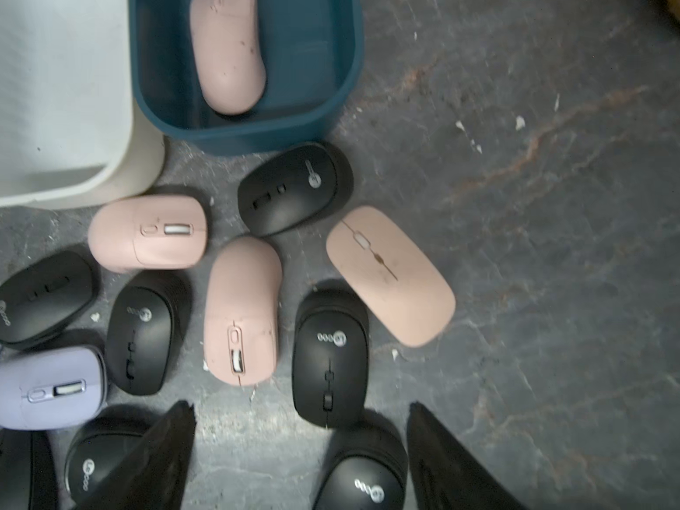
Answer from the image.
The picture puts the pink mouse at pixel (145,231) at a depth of 23.2 cm.
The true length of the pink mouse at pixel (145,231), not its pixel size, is 9.8 cm.
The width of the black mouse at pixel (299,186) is 5.5 cm.
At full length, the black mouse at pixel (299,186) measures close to 9.7 cm.
